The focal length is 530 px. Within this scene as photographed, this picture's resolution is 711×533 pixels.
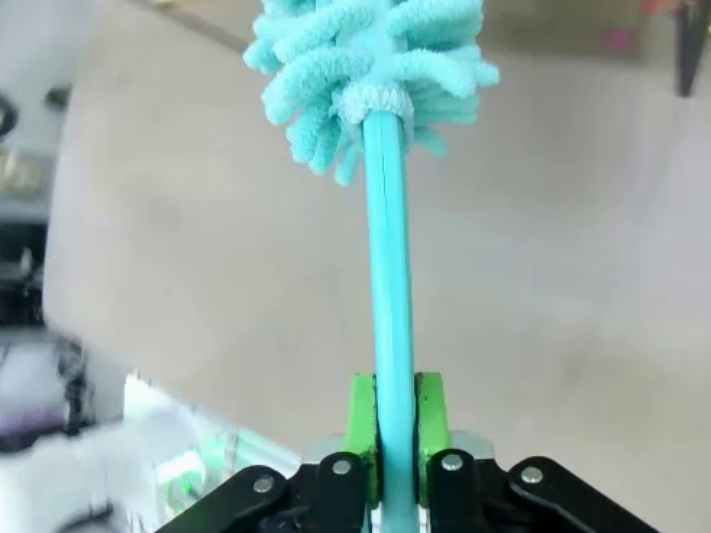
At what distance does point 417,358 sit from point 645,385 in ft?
0.628

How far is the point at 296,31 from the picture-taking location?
134mm

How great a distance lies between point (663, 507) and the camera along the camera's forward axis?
0.328 m

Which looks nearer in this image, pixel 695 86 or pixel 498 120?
pixel 695 86

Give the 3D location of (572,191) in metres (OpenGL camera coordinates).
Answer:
(0.165, 0.056, -0.375)

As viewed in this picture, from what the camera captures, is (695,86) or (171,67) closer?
(695,86)

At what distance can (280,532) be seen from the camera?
0.094m

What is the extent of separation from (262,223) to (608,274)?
13.55 inches

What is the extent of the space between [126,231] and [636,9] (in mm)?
665

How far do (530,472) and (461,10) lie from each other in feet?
0.383

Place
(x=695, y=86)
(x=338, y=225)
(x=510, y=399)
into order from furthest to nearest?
(x=338, y=225) > (x=510, y=399) > (x=695, y=86)

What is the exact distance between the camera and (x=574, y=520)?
84mm

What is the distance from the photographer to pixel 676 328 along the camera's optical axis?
13.04 inches

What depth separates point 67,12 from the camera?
2.152m

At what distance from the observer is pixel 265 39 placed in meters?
0.145

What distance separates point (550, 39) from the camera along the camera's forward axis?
1.245ft

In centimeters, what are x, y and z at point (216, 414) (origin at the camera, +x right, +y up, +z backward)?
(-16.3, -17.5, -59.0)

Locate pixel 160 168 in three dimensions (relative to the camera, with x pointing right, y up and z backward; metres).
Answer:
(-0.255, 0.126, -0.649)

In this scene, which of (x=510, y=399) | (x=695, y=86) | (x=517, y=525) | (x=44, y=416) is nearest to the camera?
(x=517, y=525)

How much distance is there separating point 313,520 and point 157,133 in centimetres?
66.2

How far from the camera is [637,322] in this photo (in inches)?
13.69

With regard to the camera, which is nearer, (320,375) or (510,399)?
(510,399)

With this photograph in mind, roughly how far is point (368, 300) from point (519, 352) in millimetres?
145
